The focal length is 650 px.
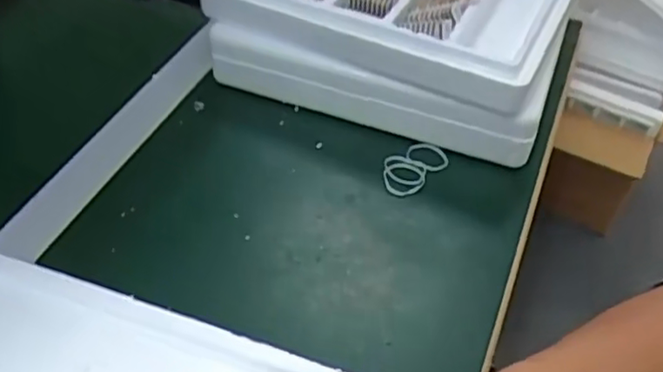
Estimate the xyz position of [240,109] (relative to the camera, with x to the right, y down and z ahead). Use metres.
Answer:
(-0.076, -0.063, 0.539)

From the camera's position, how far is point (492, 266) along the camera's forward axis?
1.490 feet

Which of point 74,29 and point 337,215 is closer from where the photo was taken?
point 337,215

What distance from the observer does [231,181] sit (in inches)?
18.84

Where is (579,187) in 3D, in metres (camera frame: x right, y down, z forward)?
(0.469, 0.002, 1.225)

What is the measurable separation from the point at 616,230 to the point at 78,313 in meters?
1.266

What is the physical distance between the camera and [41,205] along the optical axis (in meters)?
0.566

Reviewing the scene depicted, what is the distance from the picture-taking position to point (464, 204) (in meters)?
0.487

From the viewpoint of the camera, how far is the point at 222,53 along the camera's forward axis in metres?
0.523

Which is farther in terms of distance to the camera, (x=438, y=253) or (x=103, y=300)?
(x=438, y=253)

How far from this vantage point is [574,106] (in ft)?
3.789

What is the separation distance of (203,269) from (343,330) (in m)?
0.104

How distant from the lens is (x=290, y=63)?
50.5 centimetres

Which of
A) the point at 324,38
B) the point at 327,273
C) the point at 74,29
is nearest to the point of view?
the point at 327,273

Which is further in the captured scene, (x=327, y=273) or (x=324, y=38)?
(x=324, y=38)

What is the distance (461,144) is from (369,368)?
0.596 ft

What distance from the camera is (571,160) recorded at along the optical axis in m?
1.140

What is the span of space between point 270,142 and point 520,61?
19.8cm

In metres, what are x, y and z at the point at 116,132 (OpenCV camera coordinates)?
(-0.189, -0.047, 0.567)

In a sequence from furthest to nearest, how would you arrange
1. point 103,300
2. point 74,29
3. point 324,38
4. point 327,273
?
1. point 74,29
2. point 324,38
3. point 327,273
4. point 103,300

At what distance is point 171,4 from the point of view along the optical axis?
71.1 cm

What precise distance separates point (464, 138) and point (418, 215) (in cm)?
7.3

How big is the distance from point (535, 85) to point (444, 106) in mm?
67
